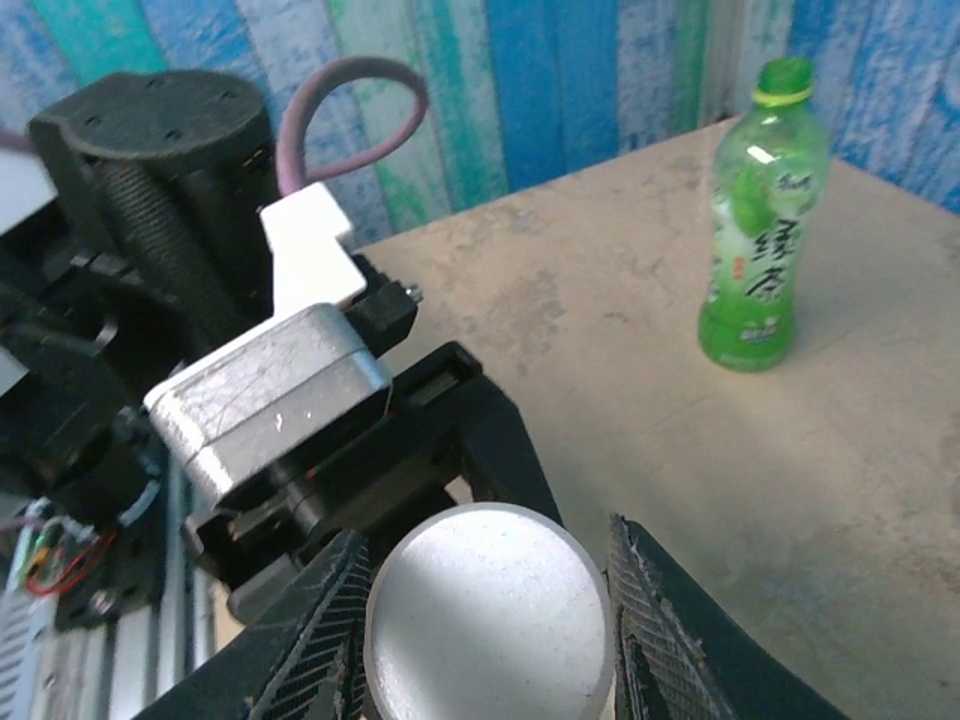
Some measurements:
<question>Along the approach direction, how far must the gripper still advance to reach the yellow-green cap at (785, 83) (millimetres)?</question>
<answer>290 millimetres.</answer>
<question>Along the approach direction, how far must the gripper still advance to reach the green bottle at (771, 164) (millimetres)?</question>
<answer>285 millimetres.</answer>
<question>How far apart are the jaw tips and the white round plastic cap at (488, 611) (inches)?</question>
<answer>0.4 inches.</answer>
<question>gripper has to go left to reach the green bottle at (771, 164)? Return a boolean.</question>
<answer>False</answer>
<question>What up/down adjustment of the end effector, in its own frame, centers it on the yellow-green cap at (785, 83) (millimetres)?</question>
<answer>Up by 58 millimetres.</answer>
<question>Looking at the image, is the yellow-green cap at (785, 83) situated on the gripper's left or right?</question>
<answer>Right.</answer>
